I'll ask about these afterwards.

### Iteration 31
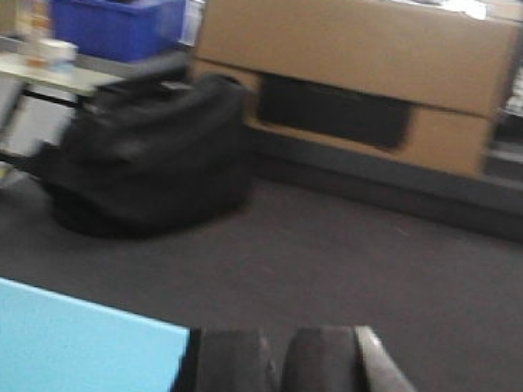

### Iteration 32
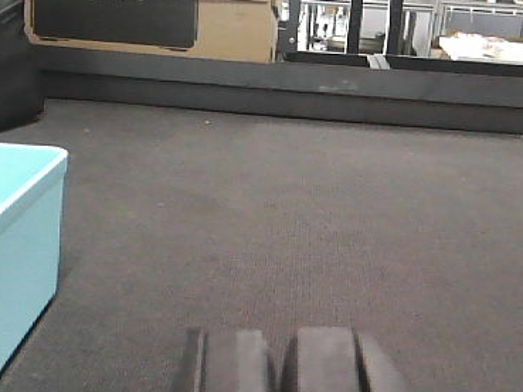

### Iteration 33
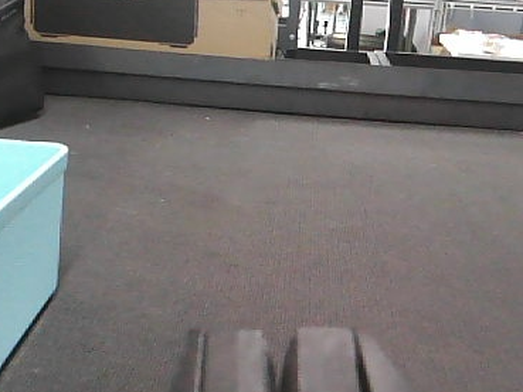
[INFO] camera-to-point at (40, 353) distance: 42.3 centimetres
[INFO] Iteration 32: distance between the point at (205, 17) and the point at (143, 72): 12.5 centimetres
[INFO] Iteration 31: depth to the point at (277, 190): 108.5 centimetres
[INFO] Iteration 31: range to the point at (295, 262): 86.6 centimetres
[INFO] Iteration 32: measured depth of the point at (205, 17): 104.5 centimetres
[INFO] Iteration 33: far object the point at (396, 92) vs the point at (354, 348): The point at (396, 92)
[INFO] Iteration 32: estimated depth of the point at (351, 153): 88.6 centimetres
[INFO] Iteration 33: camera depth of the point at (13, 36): 90.4 centimetres
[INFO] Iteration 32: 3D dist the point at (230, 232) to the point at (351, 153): 31.0 centimetres
